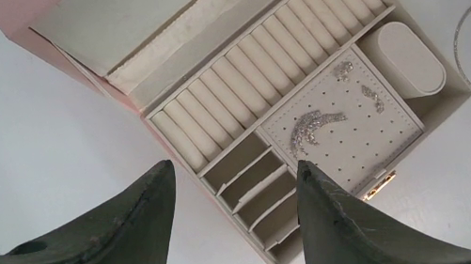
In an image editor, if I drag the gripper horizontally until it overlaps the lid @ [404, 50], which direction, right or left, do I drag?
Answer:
Right
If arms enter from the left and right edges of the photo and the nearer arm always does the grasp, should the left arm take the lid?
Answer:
No
